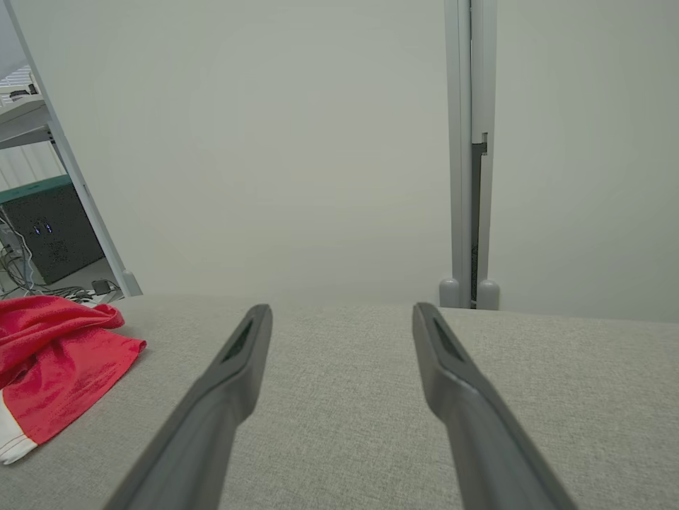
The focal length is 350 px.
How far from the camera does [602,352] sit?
0.27 meters

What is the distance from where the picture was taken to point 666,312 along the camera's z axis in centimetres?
55.4

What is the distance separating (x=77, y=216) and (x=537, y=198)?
220.7 cm

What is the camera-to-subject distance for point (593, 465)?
18.1 centimetres

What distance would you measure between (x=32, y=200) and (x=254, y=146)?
1.69m

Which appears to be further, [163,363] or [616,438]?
[163,363]

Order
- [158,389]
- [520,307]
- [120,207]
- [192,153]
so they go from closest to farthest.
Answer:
[158,389], [520,307], [192,153], [120,207]

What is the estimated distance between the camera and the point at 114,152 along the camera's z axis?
883 mm

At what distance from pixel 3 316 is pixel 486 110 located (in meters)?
0.67

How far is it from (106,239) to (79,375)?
2.962ft

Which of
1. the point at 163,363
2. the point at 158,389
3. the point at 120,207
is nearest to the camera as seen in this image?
the point at 158,389

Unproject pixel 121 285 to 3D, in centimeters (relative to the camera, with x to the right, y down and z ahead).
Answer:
(-72.4, 10.0, 113.8)

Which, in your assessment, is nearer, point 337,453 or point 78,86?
point 337,453

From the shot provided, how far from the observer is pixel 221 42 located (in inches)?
26.40

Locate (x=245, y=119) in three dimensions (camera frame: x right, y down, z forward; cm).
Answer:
(-18.8, -26.9, 71.4)

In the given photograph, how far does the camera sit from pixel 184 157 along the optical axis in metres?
0.81

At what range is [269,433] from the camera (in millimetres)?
231

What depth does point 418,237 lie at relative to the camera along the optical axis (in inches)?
26.55

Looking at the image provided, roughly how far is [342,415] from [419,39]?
55.5cm

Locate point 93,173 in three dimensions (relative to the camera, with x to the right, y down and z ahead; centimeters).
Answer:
(-66.2, -22.0, 94.1)

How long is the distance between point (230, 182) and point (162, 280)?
43.0 centimetres

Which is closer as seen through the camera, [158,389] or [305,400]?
[305,400]

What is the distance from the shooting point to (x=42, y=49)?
839mm
